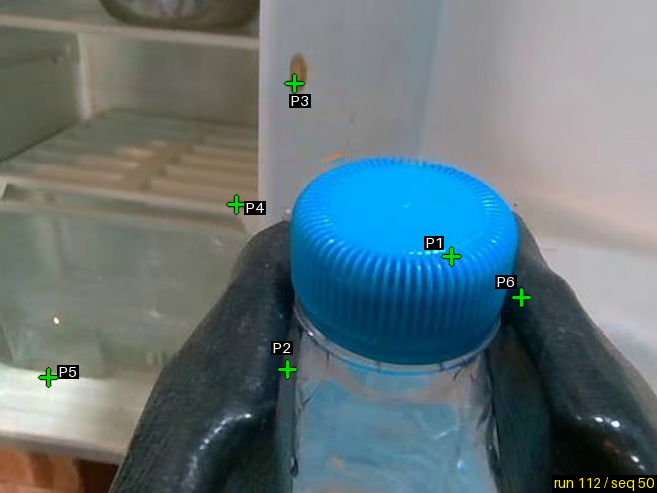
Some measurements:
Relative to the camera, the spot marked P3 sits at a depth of 21.2cm.
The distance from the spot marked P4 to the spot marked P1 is 45.2cm.
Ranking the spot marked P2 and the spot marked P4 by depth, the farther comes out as the spot marked P4.
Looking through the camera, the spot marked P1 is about 6.3cm away.
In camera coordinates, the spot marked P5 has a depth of 63.9cm.
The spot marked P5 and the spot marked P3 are 57.1cm apart.
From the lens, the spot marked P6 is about 6.9cm away.
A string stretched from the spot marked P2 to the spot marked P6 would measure 3.1cm.
